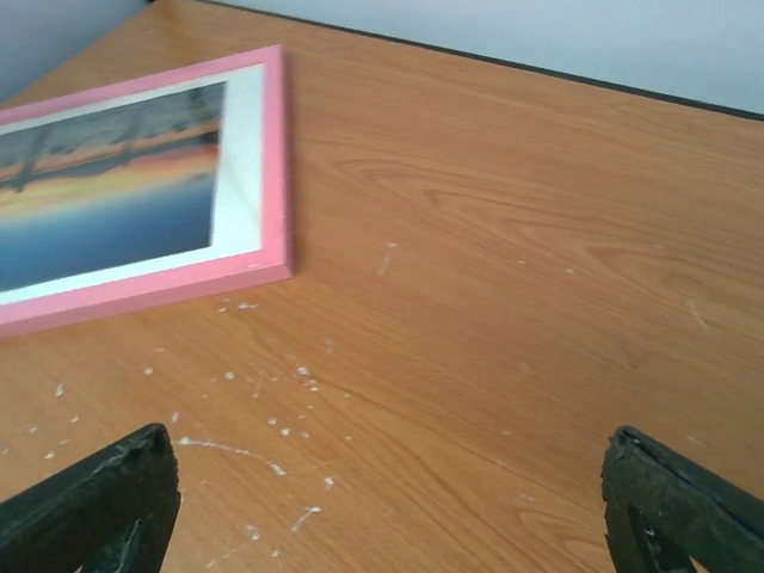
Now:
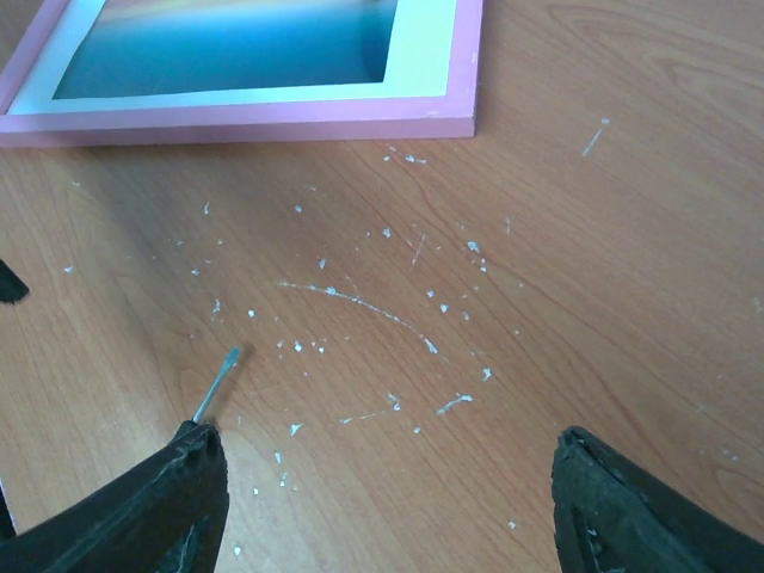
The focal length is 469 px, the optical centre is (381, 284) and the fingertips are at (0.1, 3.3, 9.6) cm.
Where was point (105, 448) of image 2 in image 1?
out of view
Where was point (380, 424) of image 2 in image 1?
[242, 558]
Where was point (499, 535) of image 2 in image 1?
out of view
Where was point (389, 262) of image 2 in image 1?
[234, 401]
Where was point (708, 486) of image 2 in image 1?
[515, 530]
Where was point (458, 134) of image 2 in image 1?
[279, 277]
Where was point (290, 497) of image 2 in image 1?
out of view
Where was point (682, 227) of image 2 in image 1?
[460, 317]
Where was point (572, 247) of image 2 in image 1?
[382, 353]
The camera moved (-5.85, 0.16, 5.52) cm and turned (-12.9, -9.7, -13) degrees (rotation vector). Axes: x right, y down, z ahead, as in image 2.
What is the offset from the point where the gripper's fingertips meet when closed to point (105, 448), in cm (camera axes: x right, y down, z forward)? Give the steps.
In image 1: out of view, so can't triangulate
Depth by eye ~ 28.3 cm
Right of the camera ~ -16.9 cm
Down from the camera ~ 10.0 cm
Offset = (right, down, depth) - fingertips = (-16.9, 10.0, 28.3) - (0.1, 3.3, 9.6) = (-17.0, 6.7, 18.7) cm
Between the fingers? no
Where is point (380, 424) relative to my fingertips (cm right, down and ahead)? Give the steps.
In image 1: (242, 558)
Lens distortion: small
Without the rotation = (242, 558) rotated by (12.9, 9.7, 13) degrees = (294, 400)
Shift in x = 294 - 380 = -86 px
Pixels from centre = 294 - 381 = -87 px
Depth = (focal length * move right - pixels from centre * move ahead) / shift = (469 * (-5.85) - (-87) * 5.52) / (-86) = (-2743.65 - (-480.24)) / (-86) = -2263.41 / (-86) = 26.3 cm
Right of the camera = (x - centre x) * depth / focal length = (380 - 381) * 26.3 / 469 = -0.1 cm
Down from the camera = (y - centre y) * depth / focal length = (424 - 284) * 26.3 / 469 = 7.9 cm
Offset = (right, down, depth) - fingertips = (-0.1, 7.9, 26.3) - (0.1, 3.3, 9.6) = (-0.2, 4.6, 16.7) cm
Between the fingers? no
